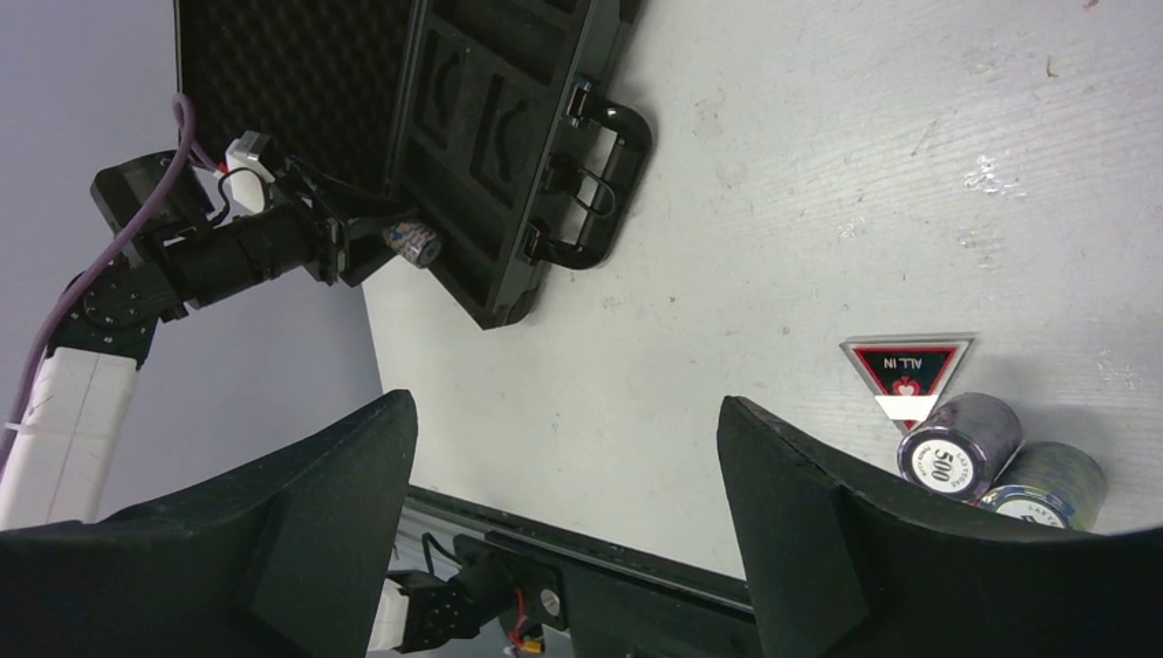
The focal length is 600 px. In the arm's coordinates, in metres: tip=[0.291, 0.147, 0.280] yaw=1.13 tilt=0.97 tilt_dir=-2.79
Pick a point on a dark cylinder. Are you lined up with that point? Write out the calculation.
Dark cylinder: pixel (959, 448)
Going straight down, the gripper lands at: (916, 276)
Error right in the picture ≈ 0.048 m
Error up in the picture ≈ -0.068 m
Picture right, in the arm's axes = (cos(yaw), sin(yaw)) = (cos(1.13), sin(1.13)) = (0.427, 0.904)
Picture up, in the arm's axes = (-sin(yaw), cos(yaw)) = (-0.904, 0.427)
Move = error right × picture right + error up × picture up = 0.048 × (0.427, 0.904) + (-0.068) × (-0.904, 0.427) = (0.082, 0.014) m
Target = tip + move = (0.291, 0.147) + (0.082, 0.014) = (0.373, 0.161) m
Distance to move = √(0.082² + 0.014²) = 0.083 m
Lined up (within 0.02 m)? 0.083 ≥ 0.02, so no
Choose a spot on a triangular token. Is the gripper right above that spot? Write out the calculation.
Triangular token: pixel (907, 363)
Going straight down, the gripper lands at: (916, 276)
Error right in the picture ≈ 0.004 m
Error up in the picture ≈ -0.050 m
Picture right, in the arm's axes = (cos(yaw), sin(yaw)) = (cos(1.13), sin(1.13)) = (0.427, 0.904)
Picture up, in the arm's axes = (-sin(yaw), cos(yaw)) = (-0.904, 0.427)
Move = error right × picture right + error up × picture up = 0.004 × (0.427, 0.904) + (-0.050) × (-0.904, 0.427) = (0.047, -0.018) m
Target = tip + move = (0.291, 0.147) + (0.047, -0.018) = (0.338, 0.129) m
Distance to move = √(0.047² + (-0.018)²) = 0.050 m
Lined up (within 0.02 m)? 0.050 ≥ 0.02, so no
